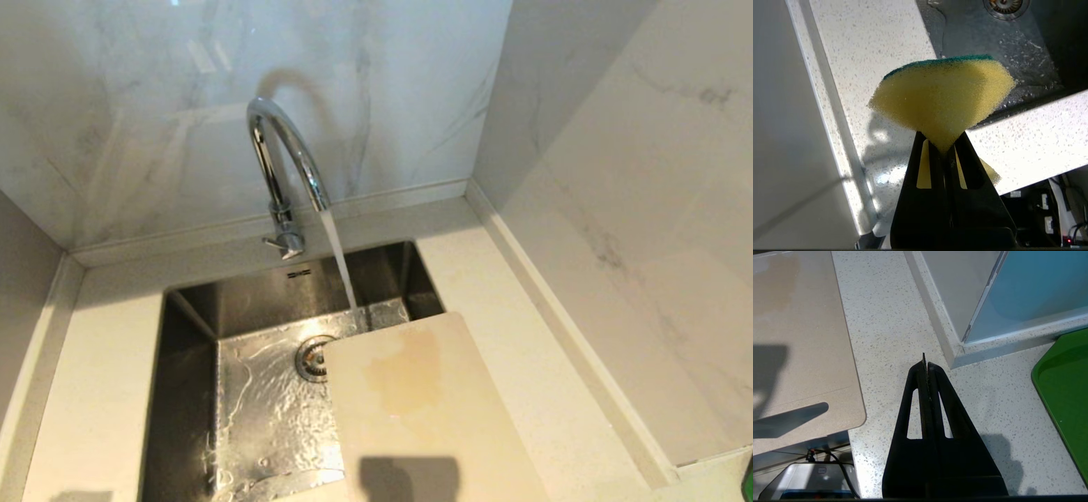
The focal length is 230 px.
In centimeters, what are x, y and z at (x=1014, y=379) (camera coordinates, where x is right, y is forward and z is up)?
(13.7, 33.8, -0.5)

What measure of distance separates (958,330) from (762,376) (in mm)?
288

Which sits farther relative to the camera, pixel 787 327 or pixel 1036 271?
pixel 787 327

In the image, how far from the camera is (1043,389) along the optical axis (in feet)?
1.090

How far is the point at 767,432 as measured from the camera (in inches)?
11.23

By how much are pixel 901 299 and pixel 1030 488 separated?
326 millimetres

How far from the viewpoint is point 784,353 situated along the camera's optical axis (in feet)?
1.042

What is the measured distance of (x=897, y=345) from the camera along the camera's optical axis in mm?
342

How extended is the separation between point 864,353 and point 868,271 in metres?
0.152

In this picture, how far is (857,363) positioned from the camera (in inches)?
12.84

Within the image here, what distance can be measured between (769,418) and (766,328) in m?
0.139

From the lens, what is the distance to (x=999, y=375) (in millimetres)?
339

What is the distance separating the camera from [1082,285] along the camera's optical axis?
0.276 meters

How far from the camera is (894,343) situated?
342mm

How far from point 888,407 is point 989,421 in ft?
0.460

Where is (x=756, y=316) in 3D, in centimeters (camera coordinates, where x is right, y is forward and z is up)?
(-25.5, 33.0, 9.3)

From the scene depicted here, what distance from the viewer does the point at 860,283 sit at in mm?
368

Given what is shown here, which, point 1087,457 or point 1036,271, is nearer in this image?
point 1036,271

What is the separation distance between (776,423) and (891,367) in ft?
0.575

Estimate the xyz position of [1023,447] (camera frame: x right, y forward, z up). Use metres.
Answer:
(0.136, 0.302, -0.094)
